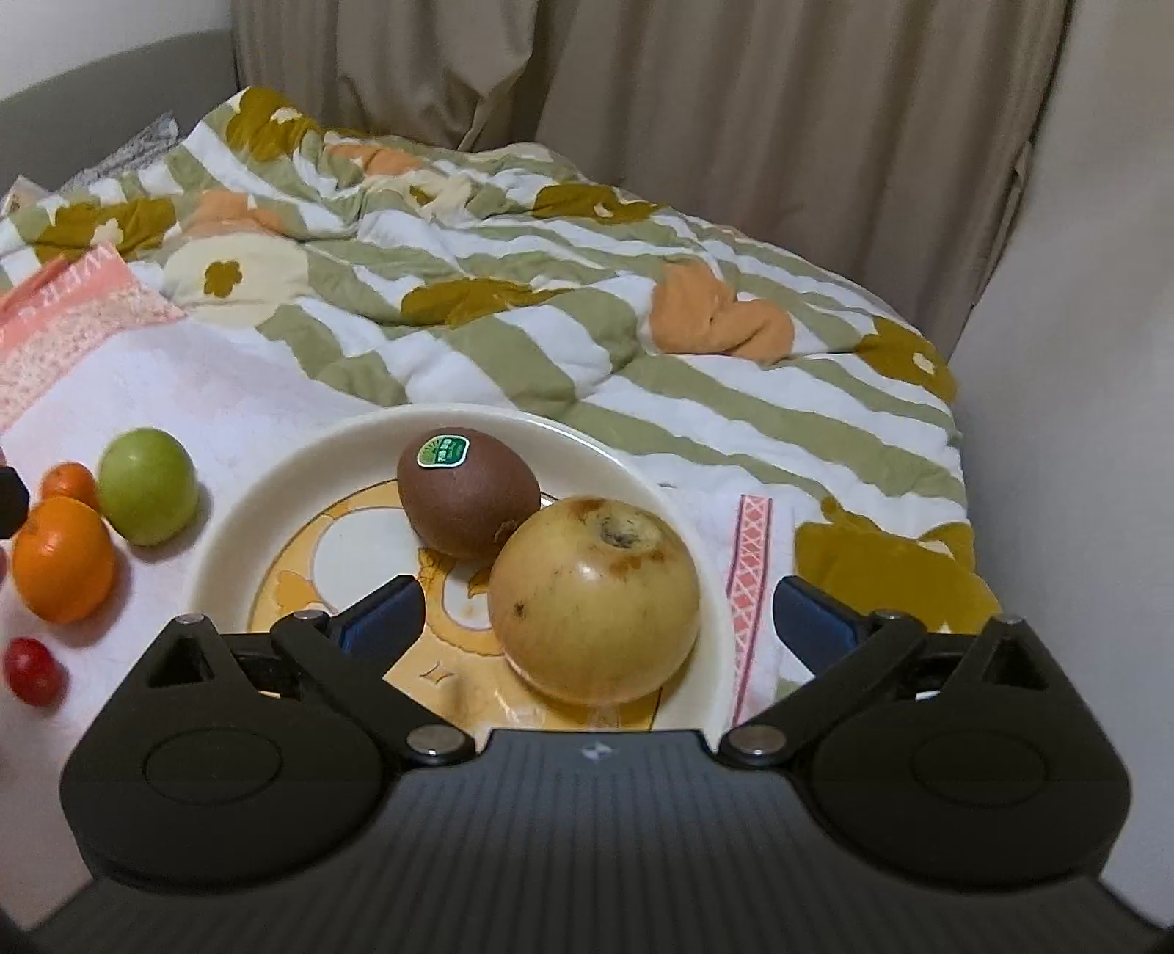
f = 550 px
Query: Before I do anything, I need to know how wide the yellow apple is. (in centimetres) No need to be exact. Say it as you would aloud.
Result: seven centimetres
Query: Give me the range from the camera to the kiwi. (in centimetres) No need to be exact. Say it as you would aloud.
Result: twenty centimetres
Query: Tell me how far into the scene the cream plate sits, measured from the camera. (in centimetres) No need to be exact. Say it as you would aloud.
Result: twenty-one centimetres
